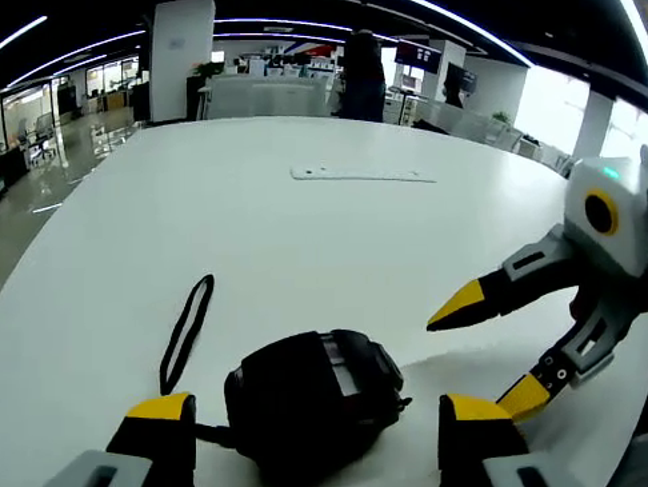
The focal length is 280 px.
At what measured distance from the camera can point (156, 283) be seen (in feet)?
0.77

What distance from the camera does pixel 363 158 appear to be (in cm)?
59.8

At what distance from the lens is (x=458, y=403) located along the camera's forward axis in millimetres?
87

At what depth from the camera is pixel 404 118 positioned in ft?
10.31

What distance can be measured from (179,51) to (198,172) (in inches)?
197.88

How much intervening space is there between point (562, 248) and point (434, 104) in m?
1.83

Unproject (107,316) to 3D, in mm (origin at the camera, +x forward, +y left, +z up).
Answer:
(191, 197, -60)

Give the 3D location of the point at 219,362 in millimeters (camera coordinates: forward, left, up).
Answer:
(180, 77, -84)

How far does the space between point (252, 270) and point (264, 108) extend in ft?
2.92

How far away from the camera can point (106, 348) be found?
0.17m

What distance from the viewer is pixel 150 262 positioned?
0.26 meters

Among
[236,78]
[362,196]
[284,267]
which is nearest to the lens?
[284,267]

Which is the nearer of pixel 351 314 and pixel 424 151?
pixel 351 314

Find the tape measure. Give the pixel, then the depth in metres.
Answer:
(308, 403), 0.090 metres

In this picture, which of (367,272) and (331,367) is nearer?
(331,367)

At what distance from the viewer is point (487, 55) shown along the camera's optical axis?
4.34m

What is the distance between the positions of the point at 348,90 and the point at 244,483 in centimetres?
289.7

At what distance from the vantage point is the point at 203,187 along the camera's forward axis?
40.7cm
